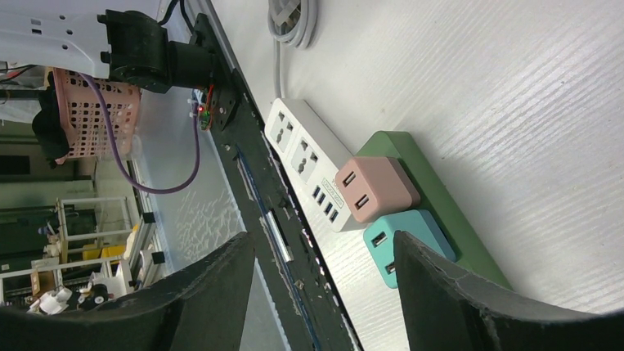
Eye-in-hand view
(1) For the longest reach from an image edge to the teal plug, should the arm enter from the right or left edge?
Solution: Left.
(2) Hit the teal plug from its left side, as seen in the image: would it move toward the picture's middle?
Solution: No.
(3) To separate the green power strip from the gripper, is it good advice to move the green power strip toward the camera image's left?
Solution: No.
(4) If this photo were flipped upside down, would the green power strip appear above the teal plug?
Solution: No.
